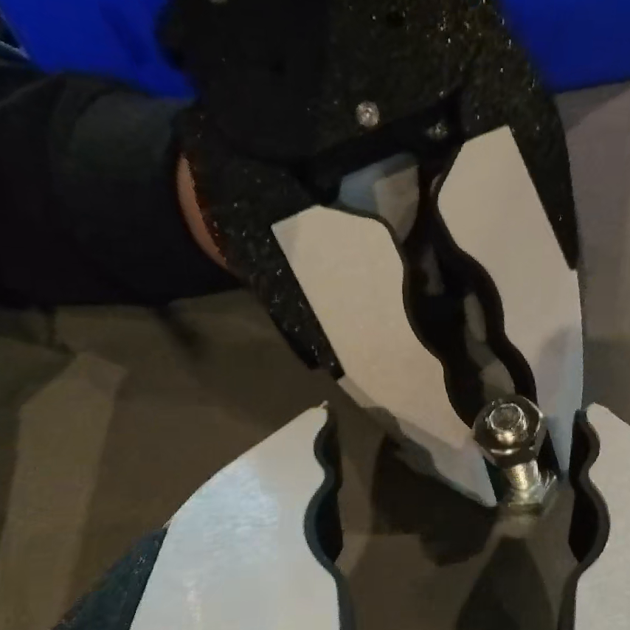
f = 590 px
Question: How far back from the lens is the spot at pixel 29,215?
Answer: Approximately 30.0 cm.

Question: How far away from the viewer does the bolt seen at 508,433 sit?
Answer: 13.4 cm or so.

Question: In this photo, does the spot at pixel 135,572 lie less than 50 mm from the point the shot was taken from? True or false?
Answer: false

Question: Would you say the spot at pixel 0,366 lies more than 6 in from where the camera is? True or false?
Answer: true

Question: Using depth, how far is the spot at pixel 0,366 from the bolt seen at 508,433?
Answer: It comes to 25.8 cm.

